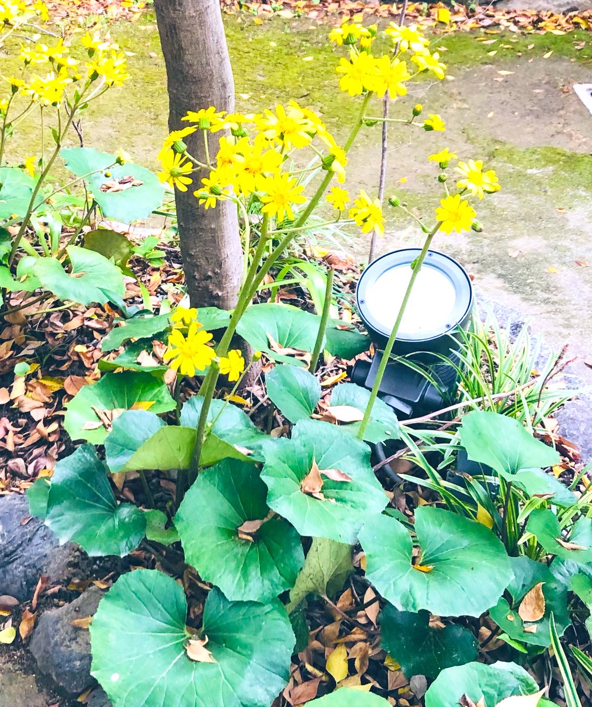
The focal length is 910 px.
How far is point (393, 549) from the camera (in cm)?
101.4
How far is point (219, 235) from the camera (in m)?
1.254
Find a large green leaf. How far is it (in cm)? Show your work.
Position in the image: (438, 564)
Edge pixels: (362, 547), (509, 578)
Apparent size = √((509 − 362)² + (578 − 547)²) = 150 px
True size ≈ 16.6 cm
Distance = focal length × true size ÷ apparent size = 910 × 16.6 ÷ 150 = 100.7 cm
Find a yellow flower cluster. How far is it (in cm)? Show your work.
Position in the image: (252, 157)
Edge pixels: (161, 162), (344, 151)
Apparent size = √((344 − 161)² + (162 − 151)²) = 183 px
True size ≈ 17.0 cm
Distance = focal length × true size ÷ apparent size = 910 × 17.0 ÷ 183 = 84.5 cm
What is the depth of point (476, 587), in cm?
98.0
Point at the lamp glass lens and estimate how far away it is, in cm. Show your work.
Position in the image: (419, 303)
Edge pixels: (366, 296), (454, 304)
Apparent size = √((454 − 366)² + (304 − 296)²) = 88 px
True size ≈ 12.3 cm
Distance = focal length × true size ÷ apparent size = 910 × 12.3 ÷ 88 = 127.2 cm
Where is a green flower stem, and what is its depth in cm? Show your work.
Position in the image: (394, 331)
Edge pixels: (358, 438), (438, 221)
Apparent size = √((438 − 358)² + (438 − 221)²) = 231 px
True size ≈ 26.5 cm
Distance = focal length × true size ÷ apparent size = 910 × 26.5 ÷ 231 = 104.4 cm
